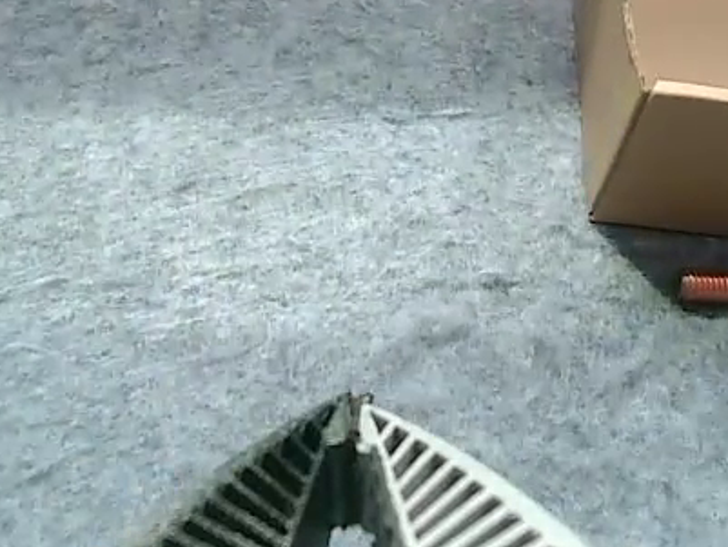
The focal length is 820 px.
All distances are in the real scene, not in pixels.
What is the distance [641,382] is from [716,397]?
1.9 cm

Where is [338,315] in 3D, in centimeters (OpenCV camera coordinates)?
(-0.7, 1.1, 21.3)

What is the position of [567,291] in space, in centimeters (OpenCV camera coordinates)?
(5.5, 0.5, 21.9)

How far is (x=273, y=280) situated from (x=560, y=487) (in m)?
0.090

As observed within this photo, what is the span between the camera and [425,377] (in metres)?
0.203

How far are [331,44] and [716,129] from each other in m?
0.128

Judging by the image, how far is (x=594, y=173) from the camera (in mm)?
229

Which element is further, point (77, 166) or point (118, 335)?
point (77, 166)

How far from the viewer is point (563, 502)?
0.187 metres

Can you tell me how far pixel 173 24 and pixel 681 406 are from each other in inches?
7.69

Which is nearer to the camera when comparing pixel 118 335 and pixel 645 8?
pixel 118 335

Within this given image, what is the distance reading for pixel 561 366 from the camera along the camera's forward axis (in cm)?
20.6

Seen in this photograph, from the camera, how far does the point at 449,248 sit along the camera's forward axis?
0.740 ft

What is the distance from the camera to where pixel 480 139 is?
0.250 metres

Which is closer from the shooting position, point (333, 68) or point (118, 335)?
point (118, 335)

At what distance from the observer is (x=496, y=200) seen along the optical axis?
9.28 inches

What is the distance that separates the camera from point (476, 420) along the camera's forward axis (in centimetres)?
19.7

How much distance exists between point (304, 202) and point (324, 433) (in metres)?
0.119

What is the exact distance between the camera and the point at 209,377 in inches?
7.93

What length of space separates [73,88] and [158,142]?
35 millimetres

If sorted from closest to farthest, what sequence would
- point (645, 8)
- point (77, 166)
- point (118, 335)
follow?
point (118, 335)
point (77, 166)
point (645, 8)

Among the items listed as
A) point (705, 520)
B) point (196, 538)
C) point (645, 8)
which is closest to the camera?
point (196, 538)

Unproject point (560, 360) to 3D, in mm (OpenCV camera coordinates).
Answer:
(50, 22, 207)
